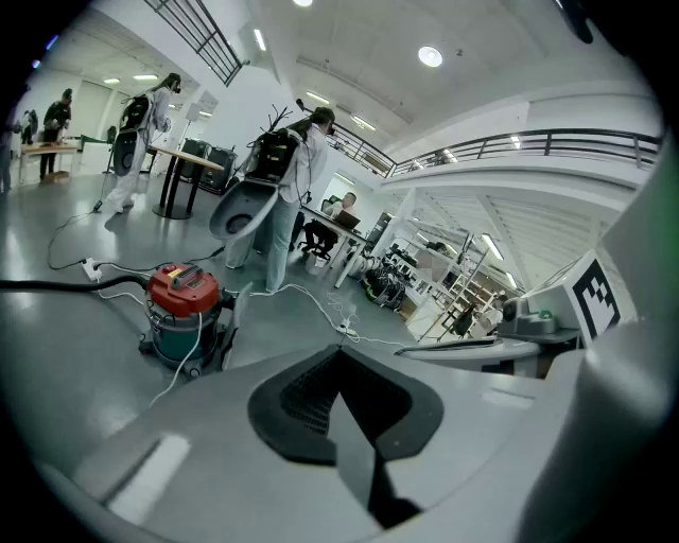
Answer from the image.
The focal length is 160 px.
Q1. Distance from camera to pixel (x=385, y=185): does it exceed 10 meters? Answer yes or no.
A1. No

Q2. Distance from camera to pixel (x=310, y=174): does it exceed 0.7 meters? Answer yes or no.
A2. Yes

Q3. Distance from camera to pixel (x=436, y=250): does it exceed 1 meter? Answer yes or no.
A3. Yes

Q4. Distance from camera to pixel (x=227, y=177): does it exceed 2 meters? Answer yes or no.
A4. Yes

